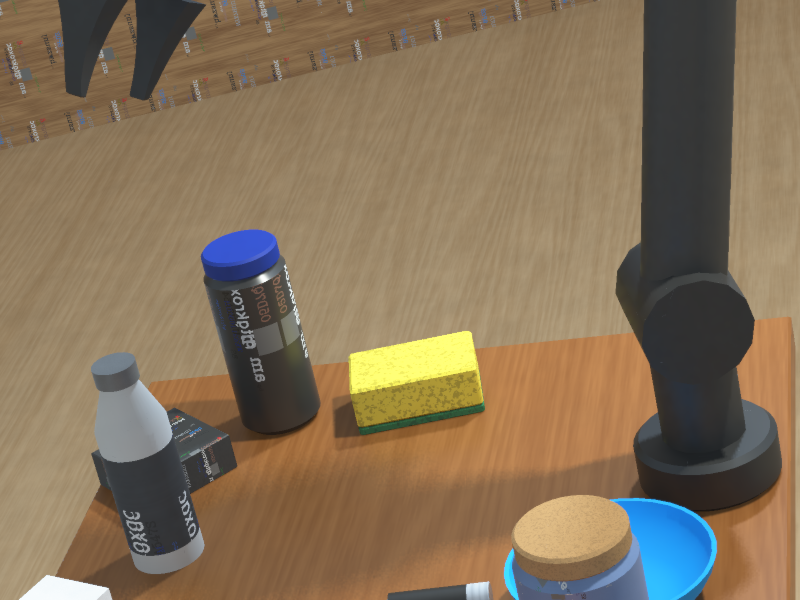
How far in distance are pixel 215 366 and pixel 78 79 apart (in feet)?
7.021

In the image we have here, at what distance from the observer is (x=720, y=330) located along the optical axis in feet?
4.594

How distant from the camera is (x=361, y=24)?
4.435m

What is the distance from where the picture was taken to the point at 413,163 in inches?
155.45

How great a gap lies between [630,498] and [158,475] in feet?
1.036

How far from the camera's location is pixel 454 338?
165.6cm

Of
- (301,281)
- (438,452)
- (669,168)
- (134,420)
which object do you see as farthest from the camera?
(301,281)

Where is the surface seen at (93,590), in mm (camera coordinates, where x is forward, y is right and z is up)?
(1419, -195, -185)

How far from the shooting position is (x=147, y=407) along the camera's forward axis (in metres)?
1.479

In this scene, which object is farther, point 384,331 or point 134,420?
point 384,331

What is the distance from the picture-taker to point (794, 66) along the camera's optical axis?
3989 mm

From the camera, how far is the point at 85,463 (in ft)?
10.565

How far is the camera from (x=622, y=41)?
426.7cm

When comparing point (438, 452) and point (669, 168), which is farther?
point (438, 452)

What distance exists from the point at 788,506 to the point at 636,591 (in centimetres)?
25.1

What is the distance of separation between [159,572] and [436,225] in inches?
87.05

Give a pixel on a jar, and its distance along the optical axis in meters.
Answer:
(260, 332), 1.614 meters

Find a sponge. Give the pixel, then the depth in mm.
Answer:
[415,383], 1614 mm

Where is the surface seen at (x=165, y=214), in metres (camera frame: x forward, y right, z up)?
(3.971, -0.417, 0.152)
